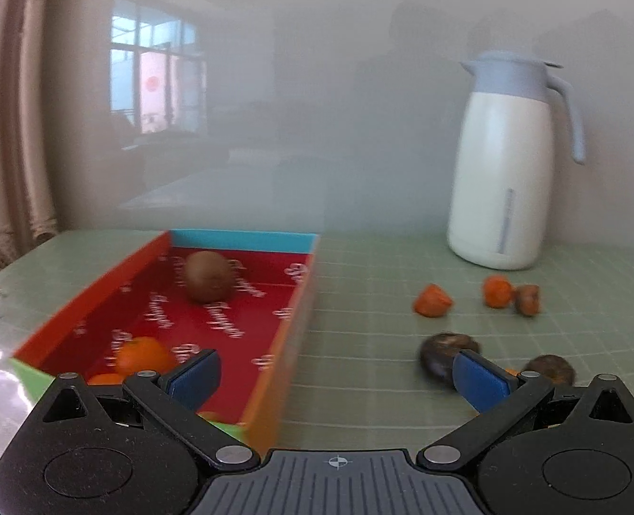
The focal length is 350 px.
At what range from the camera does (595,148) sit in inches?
16.19

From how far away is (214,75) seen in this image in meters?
0.470

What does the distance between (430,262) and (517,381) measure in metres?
0.333

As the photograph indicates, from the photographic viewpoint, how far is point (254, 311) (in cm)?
31.5

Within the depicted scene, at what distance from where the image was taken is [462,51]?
40.6 centimetres

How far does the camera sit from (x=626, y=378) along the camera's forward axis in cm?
19.4

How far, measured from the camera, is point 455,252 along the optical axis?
0.424 meters

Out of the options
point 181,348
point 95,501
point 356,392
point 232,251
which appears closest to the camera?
point 95,501

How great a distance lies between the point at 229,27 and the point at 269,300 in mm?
409

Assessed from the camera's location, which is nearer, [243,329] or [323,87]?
[243,329]

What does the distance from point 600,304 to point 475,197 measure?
195 millimetres

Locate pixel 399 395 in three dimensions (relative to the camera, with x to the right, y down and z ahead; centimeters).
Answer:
(5.4, 9.2, 21.9)

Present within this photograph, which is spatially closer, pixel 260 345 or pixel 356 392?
pixel 356 392

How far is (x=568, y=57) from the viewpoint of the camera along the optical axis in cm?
37.0

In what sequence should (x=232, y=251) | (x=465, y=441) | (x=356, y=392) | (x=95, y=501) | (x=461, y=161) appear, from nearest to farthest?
1. (x=95, y=501)
2. (x=465, y=441)
3. (x=356, y=392)
4. (x=232, y=251)
5. (x=461, y=161)

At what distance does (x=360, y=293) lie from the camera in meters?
0.347

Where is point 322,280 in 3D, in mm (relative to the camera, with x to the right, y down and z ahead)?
(5, 24, 374)

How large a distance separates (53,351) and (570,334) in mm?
421

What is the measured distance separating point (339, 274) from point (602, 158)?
46.5 cm

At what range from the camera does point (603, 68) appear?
0.359 metres

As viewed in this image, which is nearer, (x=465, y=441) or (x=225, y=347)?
(x=465, y=441)

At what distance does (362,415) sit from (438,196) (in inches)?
14.63

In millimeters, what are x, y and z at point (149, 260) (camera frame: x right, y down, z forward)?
(-164, 2, 321)
